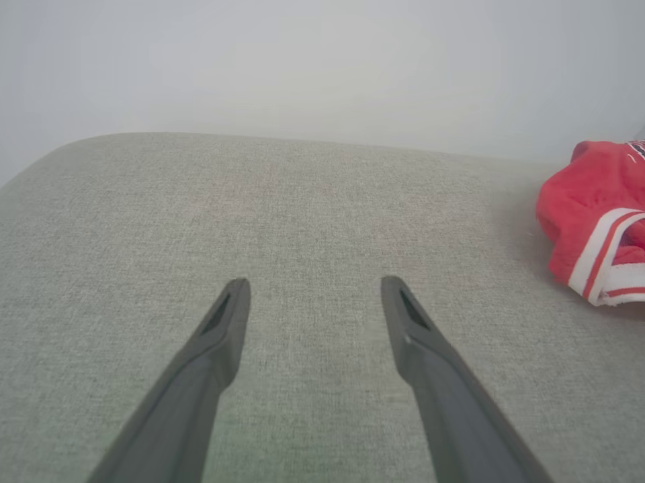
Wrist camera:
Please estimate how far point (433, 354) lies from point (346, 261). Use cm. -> 14.5
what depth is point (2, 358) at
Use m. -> 0.158
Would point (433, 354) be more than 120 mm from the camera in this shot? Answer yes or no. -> no
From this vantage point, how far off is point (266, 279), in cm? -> 20.2
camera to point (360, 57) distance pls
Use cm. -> 50.6
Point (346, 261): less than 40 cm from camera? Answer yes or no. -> yes
